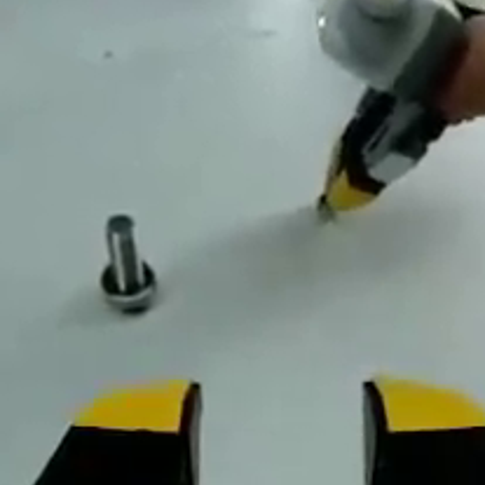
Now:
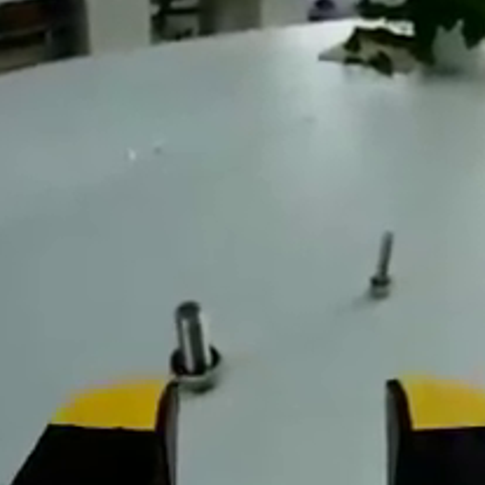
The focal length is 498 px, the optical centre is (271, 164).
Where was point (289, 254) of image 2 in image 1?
[236, 171]
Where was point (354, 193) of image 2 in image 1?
[309, 112]
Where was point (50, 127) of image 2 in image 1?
[0, 33]
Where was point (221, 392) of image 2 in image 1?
[156, 315]
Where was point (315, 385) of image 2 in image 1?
[255, 312]
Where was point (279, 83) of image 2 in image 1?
out of view
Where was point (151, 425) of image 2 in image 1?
on the gripper
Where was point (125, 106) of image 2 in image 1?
[79, 12]
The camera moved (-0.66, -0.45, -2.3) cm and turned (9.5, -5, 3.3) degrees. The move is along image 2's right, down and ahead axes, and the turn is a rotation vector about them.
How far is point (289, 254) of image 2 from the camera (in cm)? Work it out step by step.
Match in image 1: (236, 171)
Lens distortion: small
Corrected for the turn = (236, 171) rotated by (-9.5, 5, -3.3) degrees = (282, 255)
Shift in x = 282 − 289 = -7 px, too small to triangulate
Depth ≈ 47.1 cm
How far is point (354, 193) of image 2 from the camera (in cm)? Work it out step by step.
Match in image 1: (309, 112)
Lens distortion: small
Corrected for the turn = (309, 112) rotated by (-9.5, 5, -3.3) degrees = (352, 191)
Shift in x = 352 − 354 = -2 px, too small to triangulate
Depth ≈ 57.6 cm
